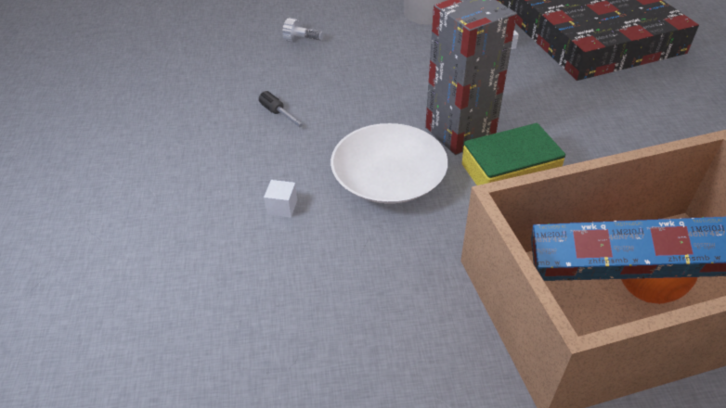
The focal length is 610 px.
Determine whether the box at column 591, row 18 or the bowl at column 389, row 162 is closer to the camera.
the bowl
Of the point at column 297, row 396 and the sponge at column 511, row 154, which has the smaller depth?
the point at column 297, row 396
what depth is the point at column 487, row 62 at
29.6 inches
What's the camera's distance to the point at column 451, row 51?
29.5 inches
